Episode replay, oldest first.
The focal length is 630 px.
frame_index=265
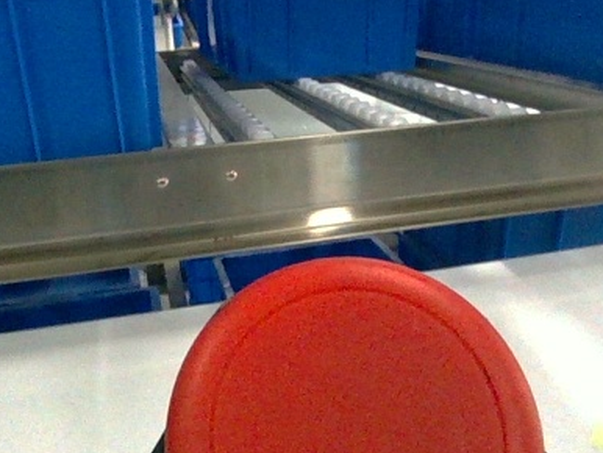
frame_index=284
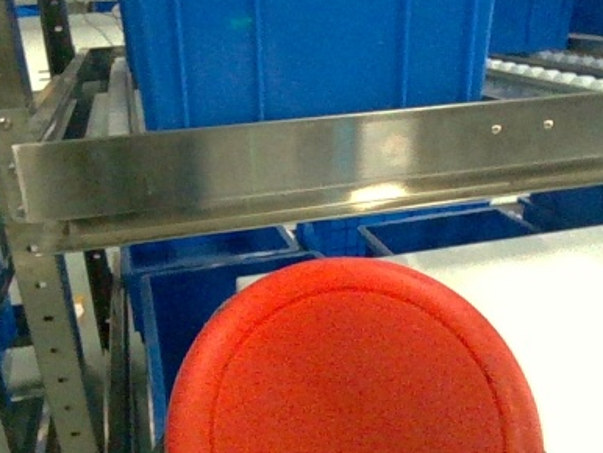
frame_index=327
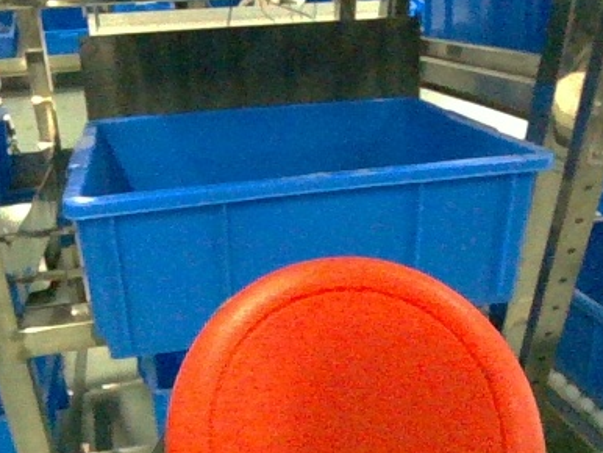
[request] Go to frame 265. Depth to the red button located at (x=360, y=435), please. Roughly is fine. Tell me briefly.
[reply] It's 0.07 m away.
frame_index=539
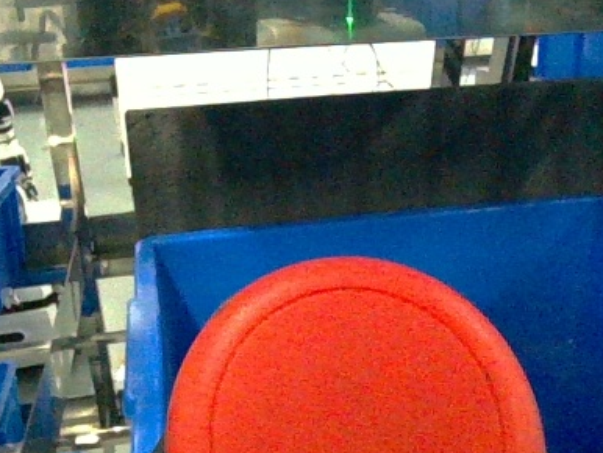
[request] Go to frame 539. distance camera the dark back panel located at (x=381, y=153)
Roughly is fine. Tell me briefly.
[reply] 0.58 m, roughly.
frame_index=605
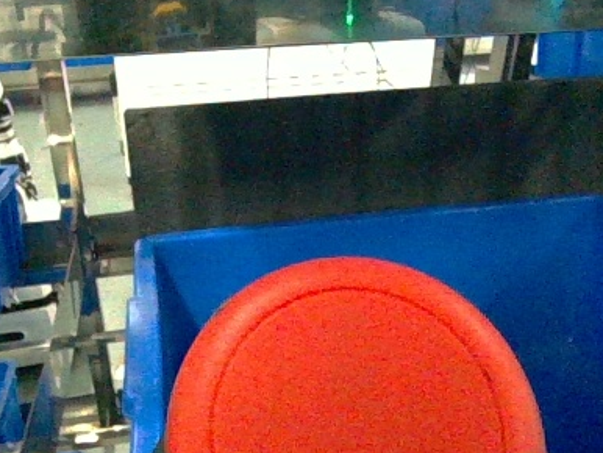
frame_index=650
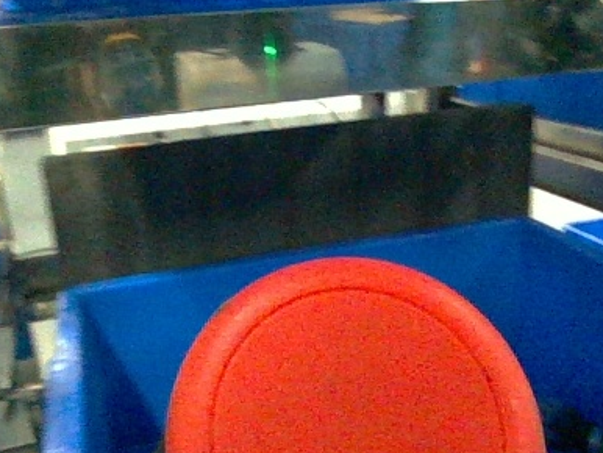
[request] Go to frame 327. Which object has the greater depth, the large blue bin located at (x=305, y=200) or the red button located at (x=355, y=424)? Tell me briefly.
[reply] The large blue bin, I'd say.
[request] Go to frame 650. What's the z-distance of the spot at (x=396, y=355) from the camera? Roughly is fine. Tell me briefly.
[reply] It's 0.07 m away.
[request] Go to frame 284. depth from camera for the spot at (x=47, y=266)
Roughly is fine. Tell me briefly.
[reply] It's about 0.70 m away.
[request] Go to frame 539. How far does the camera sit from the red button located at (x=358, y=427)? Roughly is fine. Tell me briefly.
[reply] It's about 0.06 m away.
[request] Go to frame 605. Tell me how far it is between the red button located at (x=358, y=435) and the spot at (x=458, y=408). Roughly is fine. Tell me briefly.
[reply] About 0.01 m, straight-line.
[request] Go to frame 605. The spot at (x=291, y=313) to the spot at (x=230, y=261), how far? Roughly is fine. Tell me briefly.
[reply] 0.50 m or so.
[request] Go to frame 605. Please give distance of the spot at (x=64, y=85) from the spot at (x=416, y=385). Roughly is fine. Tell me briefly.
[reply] That's roughly 0.92 m.
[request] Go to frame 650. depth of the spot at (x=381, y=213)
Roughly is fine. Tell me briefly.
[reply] Approximately 0.61 m.
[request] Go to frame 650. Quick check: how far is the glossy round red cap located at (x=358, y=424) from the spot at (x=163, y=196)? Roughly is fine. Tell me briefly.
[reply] approx 0.49 m
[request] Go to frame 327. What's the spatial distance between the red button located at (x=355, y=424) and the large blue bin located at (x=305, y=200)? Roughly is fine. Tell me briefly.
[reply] Just about 0.50 m.
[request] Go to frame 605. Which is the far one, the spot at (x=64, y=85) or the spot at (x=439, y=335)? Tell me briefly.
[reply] The spot at (x=64, y=85) is the farther one.
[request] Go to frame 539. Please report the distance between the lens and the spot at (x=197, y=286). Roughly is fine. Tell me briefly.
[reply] Roughly 0.56 m from the viewpoint.
